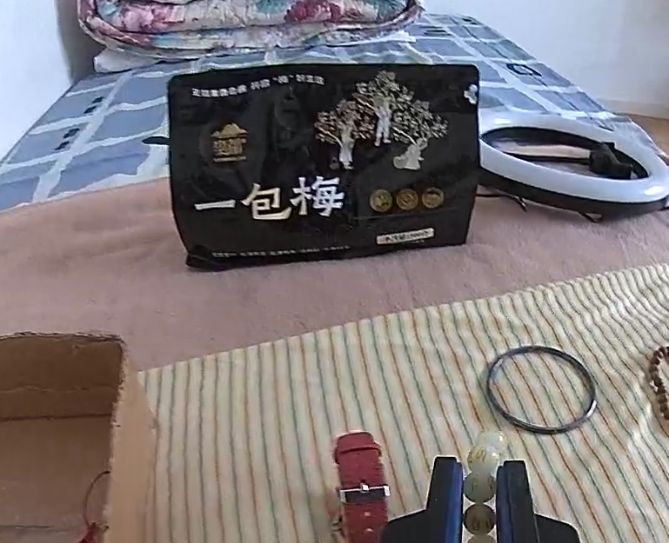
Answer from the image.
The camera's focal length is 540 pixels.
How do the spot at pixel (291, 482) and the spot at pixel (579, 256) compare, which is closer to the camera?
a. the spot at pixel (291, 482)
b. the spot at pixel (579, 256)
a. the spot at pixel (291, 482)
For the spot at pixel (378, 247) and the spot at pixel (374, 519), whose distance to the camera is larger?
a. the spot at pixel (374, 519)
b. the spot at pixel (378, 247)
b. the spot at pixel (378, 247)
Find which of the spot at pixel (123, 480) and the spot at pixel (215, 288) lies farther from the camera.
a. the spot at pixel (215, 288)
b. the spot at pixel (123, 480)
a. the spot at pixel (215, 288)
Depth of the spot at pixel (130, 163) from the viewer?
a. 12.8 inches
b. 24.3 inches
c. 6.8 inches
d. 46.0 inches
b. 24.3 inches
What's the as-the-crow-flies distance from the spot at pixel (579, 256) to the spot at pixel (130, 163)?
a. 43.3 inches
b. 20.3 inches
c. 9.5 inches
b. 20.3 inches
